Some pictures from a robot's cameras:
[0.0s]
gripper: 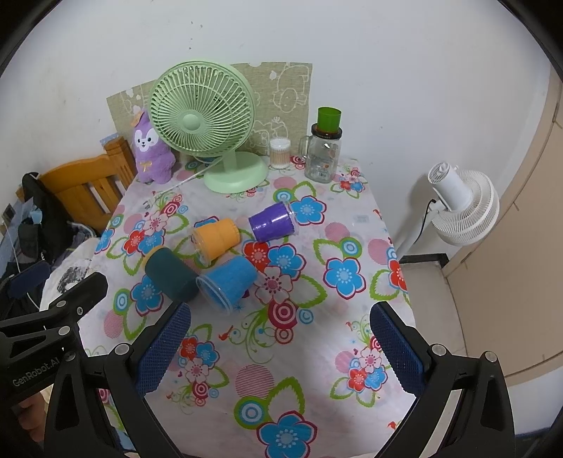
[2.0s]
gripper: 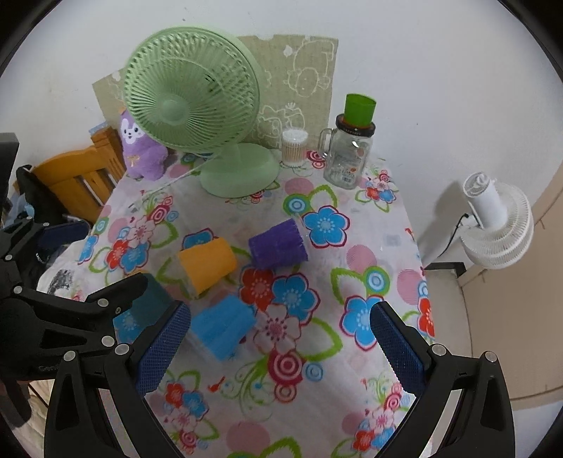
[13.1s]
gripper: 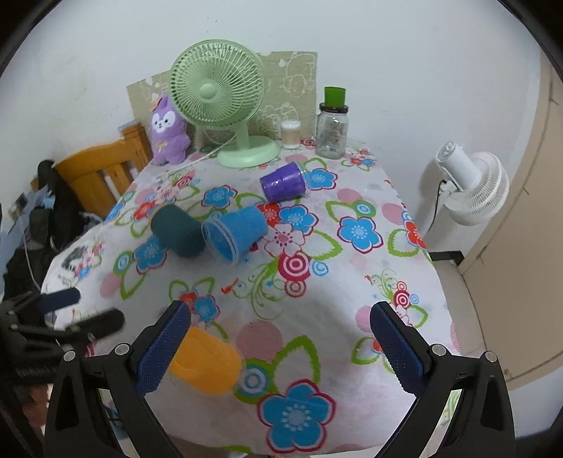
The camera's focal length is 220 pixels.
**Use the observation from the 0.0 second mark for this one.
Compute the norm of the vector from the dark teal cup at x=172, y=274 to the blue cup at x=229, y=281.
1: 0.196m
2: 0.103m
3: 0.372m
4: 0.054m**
2

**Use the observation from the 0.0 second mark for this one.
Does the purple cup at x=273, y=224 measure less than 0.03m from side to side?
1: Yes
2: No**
2

